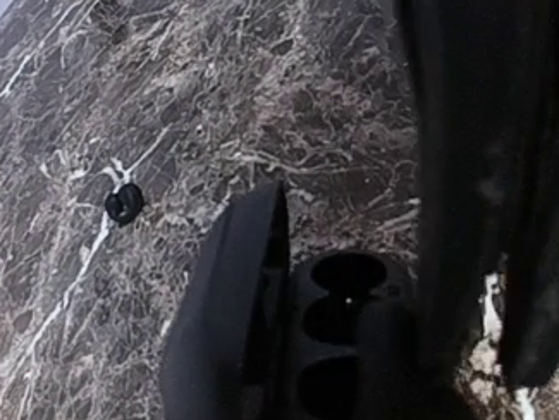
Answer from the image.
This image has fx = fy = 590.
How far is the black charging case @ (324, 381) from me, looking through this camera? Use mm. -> Roughly 91 mm from the viewpoint.
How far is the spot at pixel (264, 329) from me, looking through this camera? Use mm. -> Roughly 88 mm from the viewpoint.
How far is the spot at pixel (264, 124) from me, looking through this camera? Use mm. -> Roughly 354 mm from the viewpoint.
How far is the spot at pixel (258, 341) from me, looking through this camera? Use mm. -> Roughly 84 mm from the viewpoint.
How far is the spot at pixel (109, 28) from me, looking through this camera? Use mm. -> Roughly 519 mm from the viewpoint.
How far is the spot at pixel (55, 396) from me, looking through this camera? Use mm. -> Roughly 302 mm from the viewpoint.
